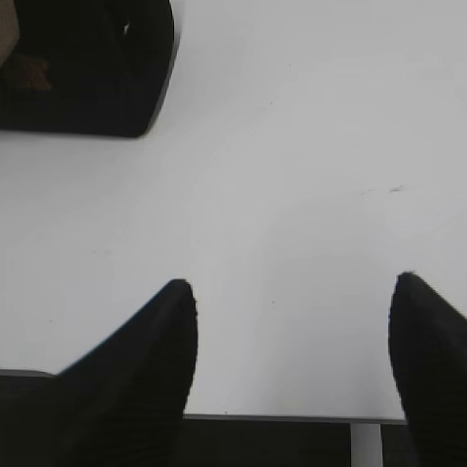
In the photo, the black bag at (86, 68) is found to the left of the gripper.
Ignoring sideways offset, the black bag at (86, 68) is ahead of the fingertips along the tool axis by 304 mm.
